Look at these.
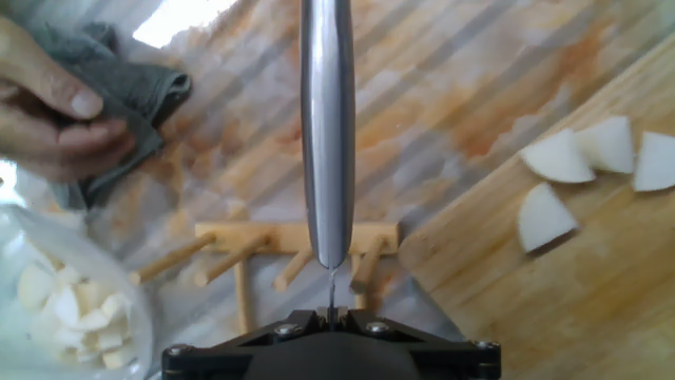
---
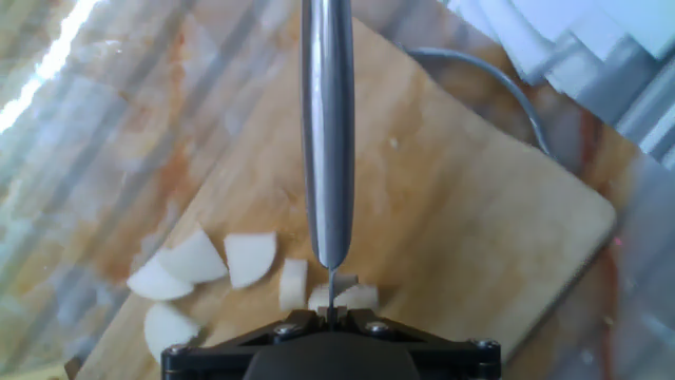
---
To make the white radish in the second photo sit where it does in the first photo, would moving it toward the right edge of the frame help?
yes
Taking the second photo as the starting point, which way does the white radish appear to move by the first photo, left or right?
right
